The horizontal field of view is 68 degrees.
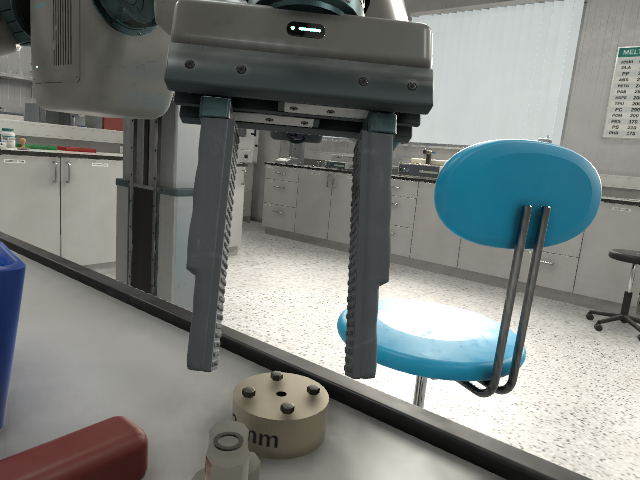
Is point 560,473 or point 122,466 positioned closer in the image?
point 122,466

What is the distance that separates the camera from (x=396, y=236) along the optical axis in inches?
192.62

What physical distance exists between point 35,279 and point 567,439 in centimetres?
208.8

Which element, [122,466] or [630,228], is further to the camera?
[630,228]

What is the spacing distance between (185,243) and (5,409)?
0.854 meters

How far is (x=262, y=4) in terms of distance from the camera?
237 millimetres

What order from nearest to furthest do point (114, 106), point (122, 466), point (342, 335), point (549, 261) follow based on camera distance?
point (122, 466)
point (114, 106)
point (342, 335)
point (549, 261)

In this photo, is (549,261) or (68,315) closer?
(68,315)

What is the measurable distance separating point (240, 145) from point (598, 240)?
307.0 cm

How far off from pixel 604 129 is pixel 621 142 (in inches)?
7.16

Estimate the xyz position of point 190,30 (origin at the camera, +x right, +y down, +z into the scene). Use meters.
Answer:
(-0.062, -0.100, 0.226)

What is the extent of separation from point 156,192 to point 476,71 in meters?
4.592

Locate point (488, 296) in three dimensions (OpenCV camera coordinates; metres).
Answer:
(1.413, 0.474, 3.990)

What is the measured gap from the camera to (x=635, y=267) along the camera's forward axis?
3.314 metres

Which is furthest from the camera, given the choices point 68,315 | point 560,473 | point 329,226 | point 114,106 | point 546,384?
point 329,226

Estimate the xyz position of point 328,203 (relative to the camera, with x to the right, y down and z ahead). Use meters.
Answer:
(0.096, -0.413, 5.388)

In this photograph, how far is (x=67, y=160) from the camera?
127.34 inches

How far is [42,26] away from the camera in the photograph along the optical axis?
2.885ft

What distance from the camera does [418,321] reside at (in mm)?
1082

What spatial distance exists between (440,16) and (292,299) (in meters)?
3.573

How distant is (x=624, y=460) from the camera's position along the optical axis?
5.903ft

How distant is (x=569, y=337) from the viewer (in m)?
3.140

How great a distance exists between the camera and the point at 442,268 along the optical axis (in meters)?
4.662
